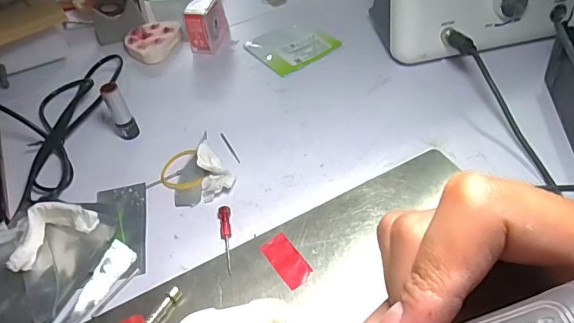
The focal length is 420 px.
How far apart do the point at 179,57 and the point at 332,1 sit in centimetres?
21.7

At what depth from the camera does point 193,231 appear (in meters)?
0.343

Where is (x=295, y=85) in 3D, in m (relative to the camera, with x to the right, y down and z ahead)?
(0.010, -0.081, 0.454)

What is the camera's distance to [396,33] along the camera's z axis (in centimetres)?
43.5

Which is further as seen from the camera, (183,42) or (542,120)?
(183,42)

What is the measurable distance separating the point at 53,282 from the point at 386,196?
0.265 metres

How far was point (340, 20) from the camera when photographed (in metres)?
0.527

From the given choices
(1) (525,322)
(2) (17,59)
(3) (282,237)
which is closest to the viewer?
(1) (525,322)

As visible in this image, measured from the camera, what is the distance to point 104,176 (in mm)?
389

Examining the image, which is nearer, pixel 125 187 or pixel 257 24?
pixel 125 187

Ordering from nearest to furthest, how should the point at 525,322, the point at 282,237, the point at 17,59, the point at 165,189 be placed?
the point at 525,322 → the point at 282,237 → the point at 165,189 → the point at 17,59

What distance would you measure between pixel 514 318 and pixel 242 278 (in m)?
0.224

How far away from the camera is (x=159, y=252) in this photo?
0.331m

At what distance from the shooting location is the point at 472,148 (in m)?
0.378

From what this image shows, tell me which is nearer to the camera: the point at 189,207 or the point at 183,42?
the point at 189,207

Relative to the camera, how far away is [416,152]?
38.1 centimetres

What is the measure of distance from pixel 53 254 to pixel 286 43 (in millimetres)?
329

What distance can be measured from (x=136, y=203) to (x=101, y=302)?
0.286ft

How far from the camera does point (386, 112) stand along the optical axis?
16.49 inches

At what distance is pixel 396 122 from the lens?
0.409m

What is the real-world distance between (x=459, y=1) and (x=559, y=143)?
0.533ft

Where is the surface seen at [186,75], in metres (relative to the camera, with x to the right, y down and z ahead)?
(-0.113, -0.098, 0.480)

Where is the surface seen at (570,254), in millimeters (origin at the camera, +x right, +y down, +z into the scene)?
(78, 26, 117)
